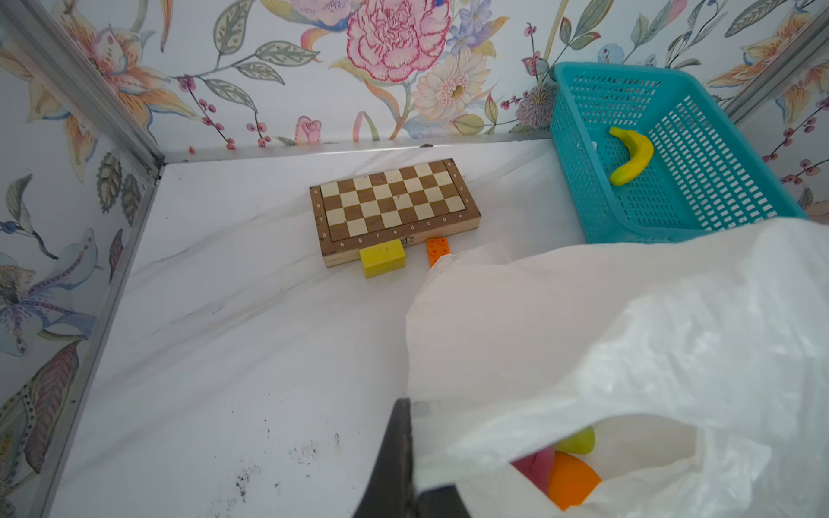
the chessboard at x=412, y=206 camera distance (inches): 17.4
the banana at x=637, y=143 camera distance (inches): 21.5
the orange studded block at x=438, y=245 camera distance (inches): 17.1
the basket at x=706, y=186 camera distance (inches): 18.9
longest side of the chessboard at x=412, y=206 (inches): 9.3
